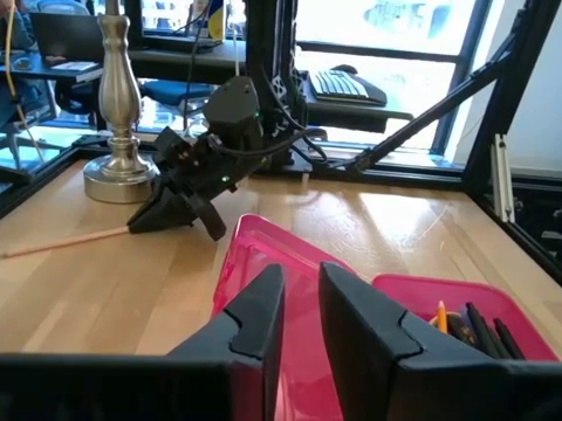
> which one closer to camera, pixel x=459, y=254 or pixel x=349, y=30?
Pixel x=459, y=254, it seems.
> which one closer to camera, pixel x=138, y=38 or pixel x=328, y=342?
Pixel x=328, y=342, it seems.
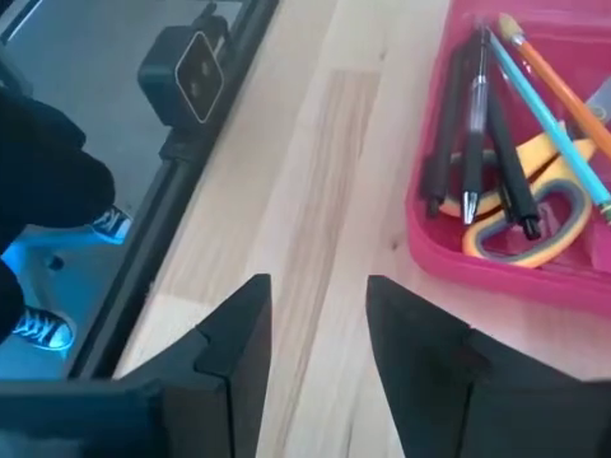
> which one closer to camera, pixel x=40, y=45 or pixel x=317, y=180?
Pixel x=317, y=180, it seems.
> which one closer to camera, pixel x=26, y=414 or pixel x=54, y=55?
Pixel x=26, y=414, it seems.
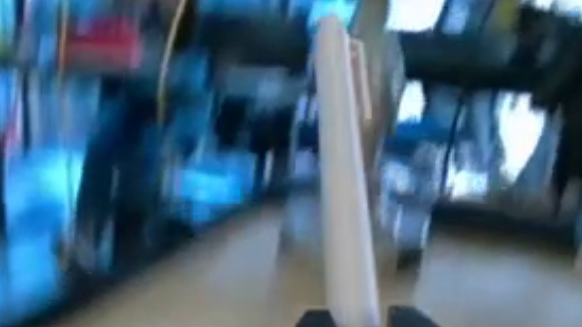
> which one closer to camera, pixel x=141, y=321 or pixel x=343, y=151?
Pixel x=343, y=151, it seems.
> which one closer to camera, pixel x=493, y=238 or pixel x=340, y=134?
Pixel x=340, y=134, it seems.
